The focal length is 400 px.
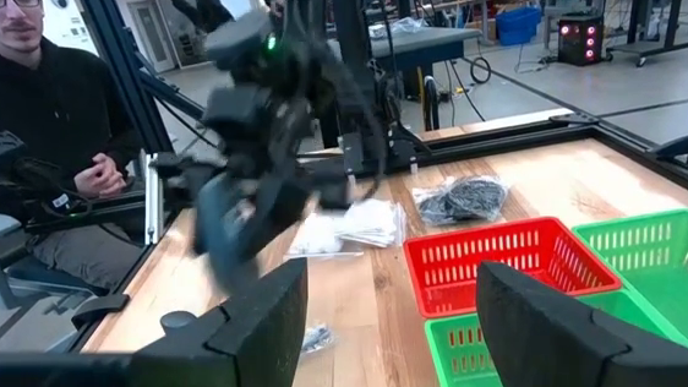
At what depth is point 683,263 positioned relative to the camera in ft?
1.176

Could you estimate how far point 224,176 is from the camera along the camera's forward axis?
0.351 metres

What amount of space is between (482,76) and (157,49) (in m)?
3.554

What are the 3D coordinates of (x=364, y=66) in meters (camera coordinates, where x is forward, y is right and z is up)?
(0.591, 0.030, 0.187)

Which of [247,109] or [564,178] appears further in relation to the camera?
[564,178]

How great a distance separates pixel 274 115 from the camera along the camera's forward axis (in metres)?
0.355

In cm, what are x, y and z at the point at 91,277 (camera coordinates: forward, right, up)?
(92.5, -58.6, -19.5)

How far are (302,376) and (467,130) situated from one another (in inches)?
24.01

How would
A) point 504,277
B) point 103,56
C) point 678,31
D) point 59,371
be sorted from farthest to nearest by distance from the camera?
point 678,31
point 103,56
point 504,277
point 59,371

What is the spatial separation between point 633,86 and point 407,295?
412.7 cm

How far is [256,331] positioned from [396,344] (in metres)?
0.312

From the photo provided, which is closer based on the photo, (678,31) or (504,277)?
(504,277)

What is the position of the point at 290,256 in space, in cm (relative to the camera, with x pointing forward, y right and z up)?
(49.2, -6.5, -7.8)

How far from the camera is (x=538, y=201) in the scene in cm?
51.8

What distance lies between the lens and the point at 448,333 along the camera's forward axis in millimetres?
292

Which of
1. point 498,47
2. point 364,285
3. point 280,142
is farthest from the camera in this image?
point 498,47

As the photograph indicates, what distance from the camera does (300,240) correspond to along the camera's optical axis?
51.0cm

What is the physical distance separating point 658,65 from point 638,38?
0.732m

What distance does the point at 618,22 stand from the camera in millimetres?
4707

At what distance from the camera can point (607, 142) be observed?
0.624 m

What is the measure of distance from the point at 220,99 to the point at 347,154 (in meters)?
0.357

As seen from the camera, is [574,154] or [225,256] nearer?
[225,256]

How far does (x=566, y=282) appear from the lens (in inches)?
13.93
